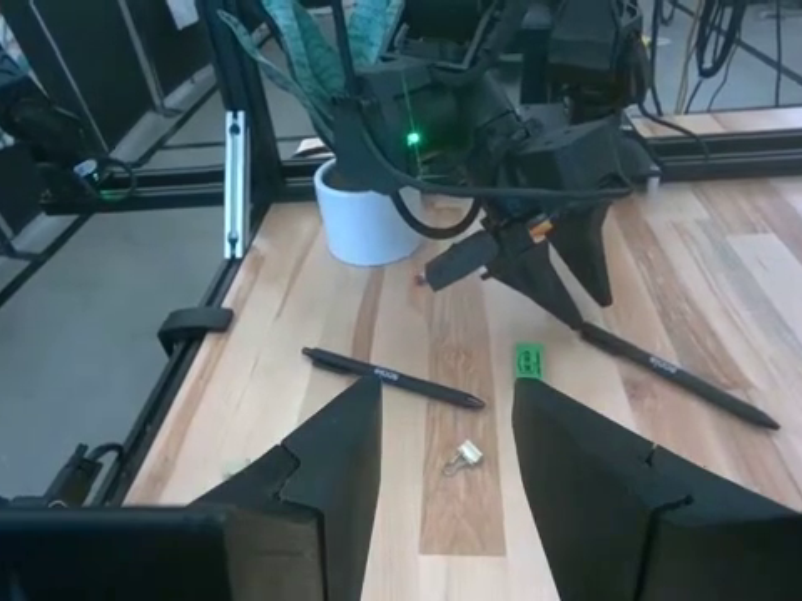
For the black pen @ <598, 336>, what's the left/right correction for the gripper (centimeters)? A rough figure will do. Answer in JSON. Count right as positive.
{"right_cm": 14}
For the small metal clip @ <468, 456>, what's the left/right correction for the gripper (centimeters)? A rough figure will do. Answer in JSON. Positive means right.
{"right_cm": 3}
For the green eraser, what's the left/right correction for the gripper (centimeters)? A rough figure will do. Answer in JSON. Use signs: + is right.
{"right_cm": 8}
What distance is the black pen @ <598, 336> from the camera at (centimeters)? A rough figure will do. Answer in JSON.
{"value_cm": 40}
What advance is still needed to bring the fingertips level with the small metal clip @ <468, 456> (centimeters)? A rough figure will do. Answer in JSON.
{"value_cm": 18}
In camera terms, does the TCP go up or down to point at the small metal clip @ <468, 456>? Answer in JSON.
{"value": "down"}
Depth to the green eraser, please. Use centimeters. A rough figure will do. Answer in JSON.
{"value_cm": 40}
